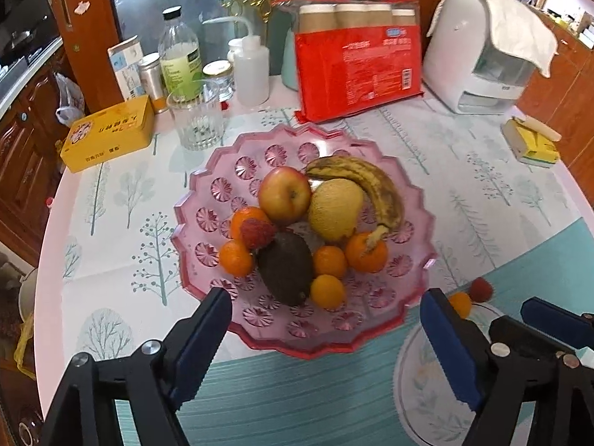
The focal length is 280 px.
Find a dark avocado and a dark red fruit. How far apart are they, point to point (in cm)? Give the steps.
Dark avocado: pixel (285, 263), depth ~ 26.0 cm
Dark red fruit: pixel (257, 232), depth ~ 25.7 cm
Gap across the image ~ 3.9 cm
Depth gap = 26.0 - 25.7 = 0.3 cm
Total distance = sqrt(gap across the image**2 + depth gap**2) = sqrt(3.9**2 + 0.3**2) = 3.9 cm
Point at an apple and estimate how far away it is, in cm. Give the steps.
Pixel: (285, 192)
Edge pixels: (267, 173), (303, 215)
Size in pixels = sqrt((303 - 267)**2 + (215 - 173)**2) = 55 px
Physical size ~ 6.3 cm
Depth = focal length * physical size / size in pixels = 280 * 6.3 / 55 = 32.1 cm
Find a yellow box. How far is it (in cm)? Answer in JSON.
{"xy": [115, 131], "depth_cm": 34.9}
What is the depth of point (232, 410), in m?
0.225
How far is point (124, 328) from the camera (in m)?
0.248
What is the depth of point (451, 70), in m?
0.474
